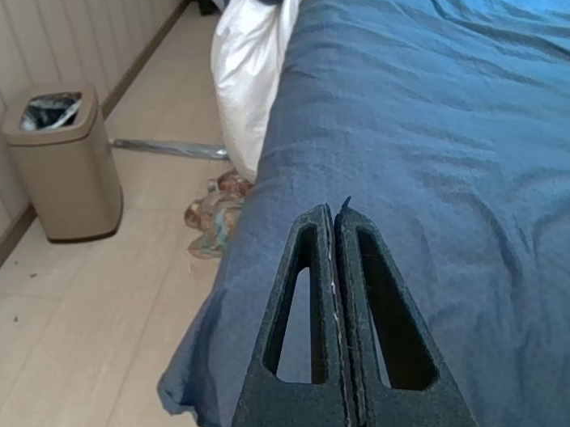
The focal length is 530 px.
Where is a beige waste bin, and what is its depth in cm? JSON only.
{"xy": [63, 156], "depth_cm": 92.8}
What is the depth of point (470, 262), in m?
0.349
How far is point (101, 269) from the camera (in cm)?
99.4
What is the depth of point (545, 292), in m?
0.340
